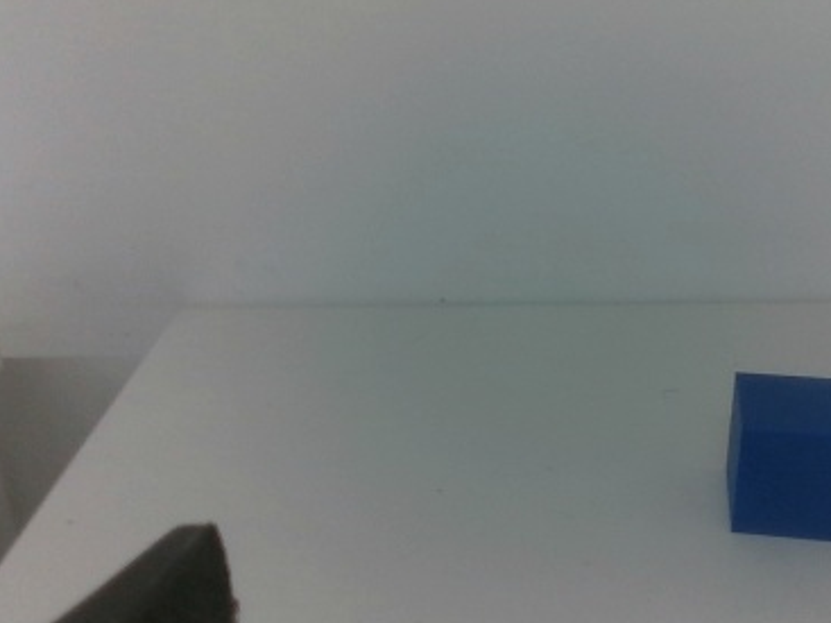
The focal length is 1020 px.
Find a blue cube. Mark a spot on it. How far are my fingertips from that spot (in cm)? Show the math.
Where the fingertips would meet: pixel (554, 591), depth: about 11.9 cm
Blue cube: pixel (800, 445), depth: about 40.8 cm
Ahead = object depth - fingertip depth = 40.8 - 11.9 = 28.9 cm
Right of the fingertips: about 10.7 cm
Down from the fingertips: about 1.7 cm
Total distance = sqrt(ahead^2 + right^2 + down^2) = sqrt(28.9^2 + 10.7^2 + 1.7^2) = 30.9 cm
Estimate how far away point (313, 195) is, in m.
0.62
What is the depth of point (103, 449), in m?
0.50
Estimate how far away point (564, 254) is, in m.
0.64
